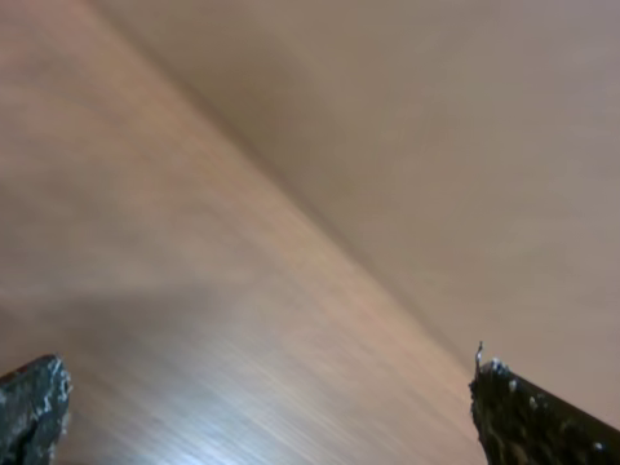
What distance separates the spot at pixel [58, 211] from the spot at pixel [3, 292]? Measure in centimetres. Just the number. 4.6
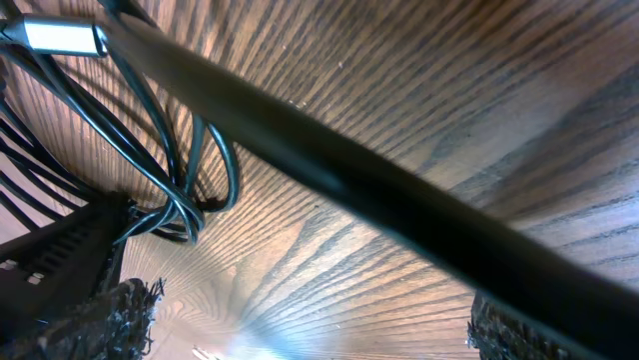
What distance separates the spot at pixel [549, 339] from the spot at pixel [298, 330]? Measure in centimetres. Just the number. 24.5
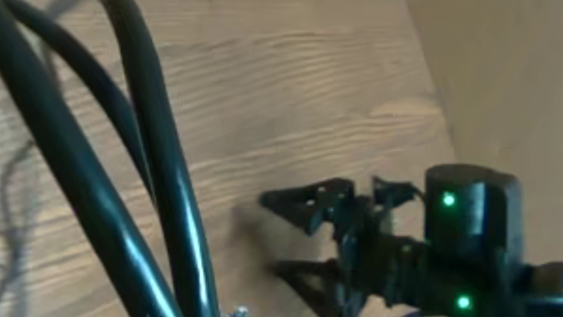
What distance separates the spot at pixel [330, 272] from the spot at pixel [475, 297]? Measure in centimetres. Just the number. 12.3
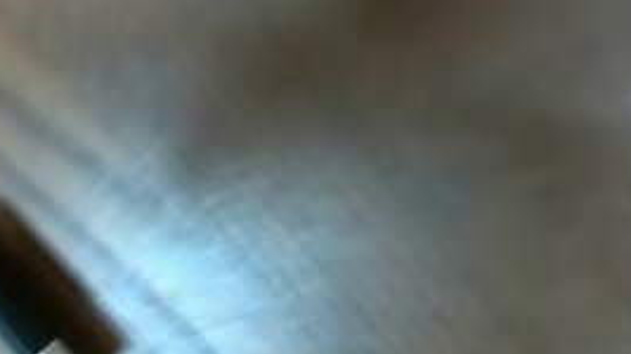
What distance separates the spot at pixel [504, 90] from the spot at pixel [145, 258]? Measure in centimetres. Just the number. 6.4
